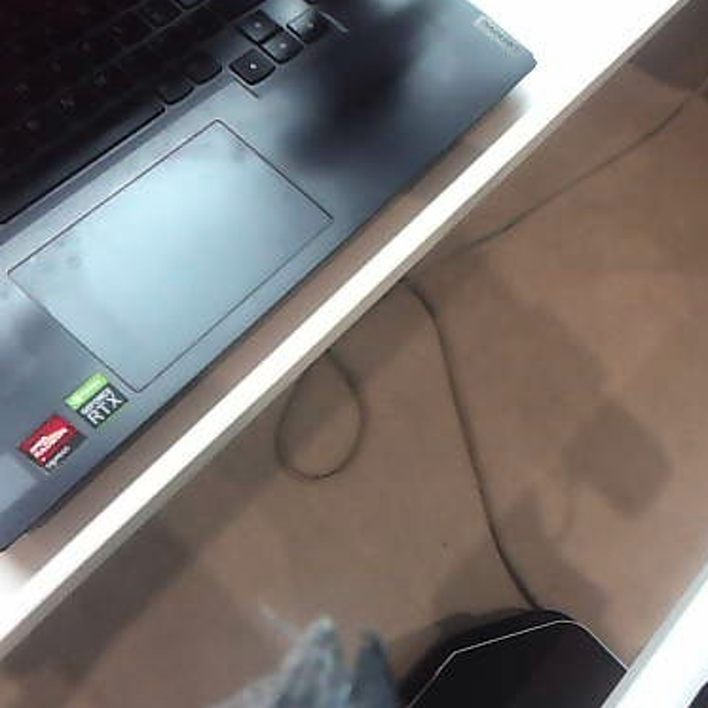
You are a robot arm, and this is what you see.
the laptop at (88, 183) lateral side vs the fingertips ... left
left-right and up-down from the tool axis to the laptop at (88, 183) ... 145 millimetres left; 55 millimetres down
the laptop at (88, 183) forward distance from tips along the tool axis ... 301 millimetres
